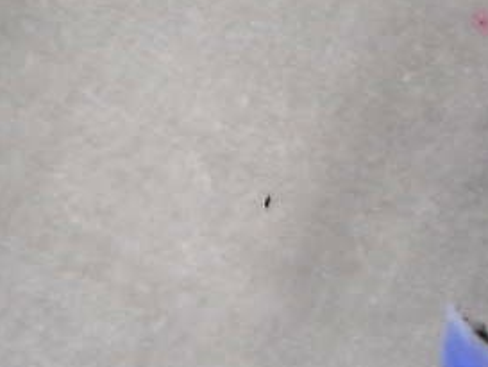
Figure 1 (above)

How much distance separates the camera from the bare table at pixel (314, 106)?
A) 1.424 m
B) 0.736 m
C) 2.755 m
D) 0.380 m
D)
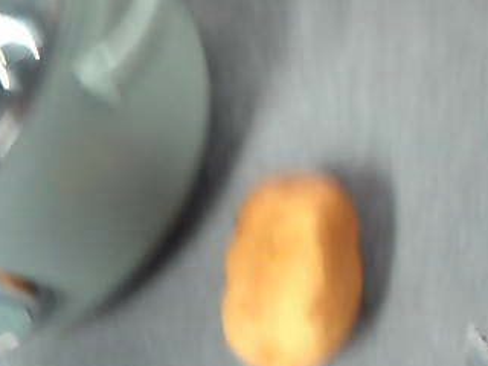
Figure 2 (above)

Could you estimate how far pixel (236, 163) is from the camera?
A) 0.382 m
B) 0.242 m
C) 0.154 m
A)
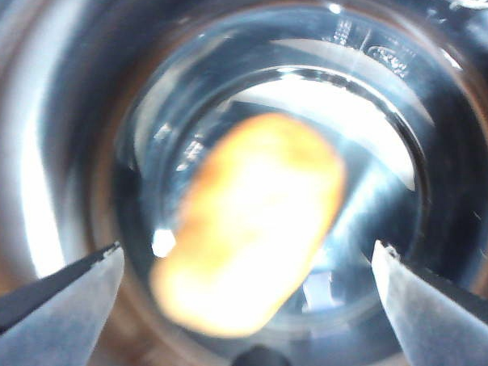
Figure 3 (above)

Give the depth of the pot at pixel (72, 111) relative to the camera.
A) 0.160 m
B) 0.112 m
A)
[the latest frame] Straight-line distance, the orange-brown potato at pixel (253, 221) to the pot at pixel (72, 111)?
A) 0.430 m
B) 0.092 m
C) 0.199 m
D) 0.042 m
B)
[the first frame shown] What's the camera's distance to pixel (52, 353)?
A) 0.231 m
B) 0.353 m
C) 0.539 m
B)
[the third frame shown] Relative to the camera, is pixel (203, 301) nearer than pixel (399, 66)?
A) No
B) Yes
B)
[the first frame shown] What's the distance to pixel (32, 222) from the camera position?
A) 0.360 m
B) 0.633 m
A)
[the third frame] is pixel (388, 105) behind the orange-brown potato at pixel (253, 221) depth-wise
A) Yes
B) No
A)
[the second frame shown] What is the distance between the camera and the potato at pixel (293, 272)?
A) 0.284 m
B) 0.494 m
A)
